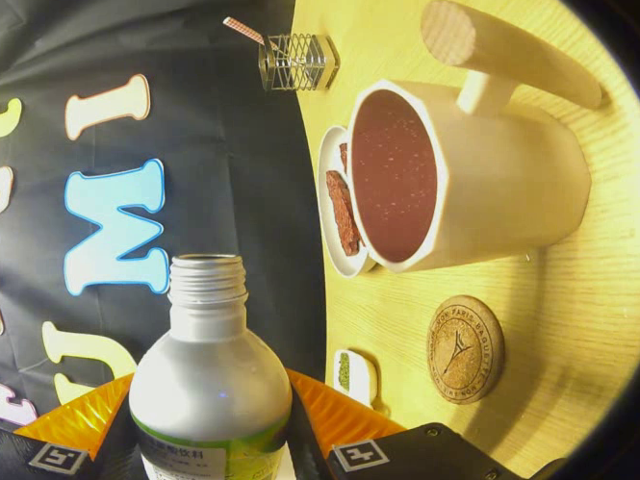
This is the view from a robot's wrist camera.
what depth is the round coaster near column 463, row 348 at
Answer:
178 mm.
Is the uncapped bottle near column 209, row 398 nearer to the point the photo was taken from than the spot at column 378, row 403? Return a boolean.
Answer:
True
depth from camera for the spot at column 120, row 419
Answer:
80 mm.
